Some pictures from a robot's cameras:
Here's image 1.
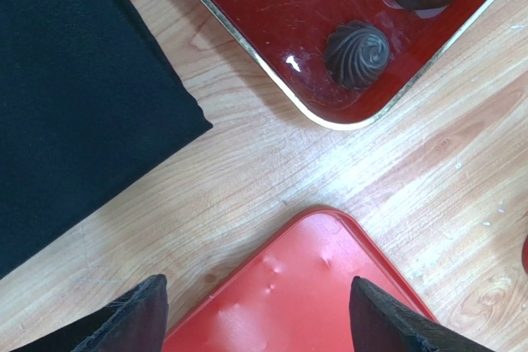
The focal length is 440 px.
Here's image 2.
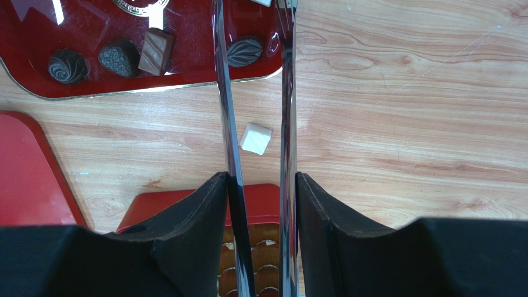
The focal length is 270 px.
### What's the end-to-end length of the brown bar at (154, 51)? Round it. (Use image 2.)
Maybe 4 cm.

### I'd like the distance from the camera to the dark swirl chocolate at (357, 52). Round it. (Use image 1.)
It's about 19 cm away.

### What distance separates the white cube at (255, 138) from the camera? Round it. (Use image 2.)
Approximately 27 cm.

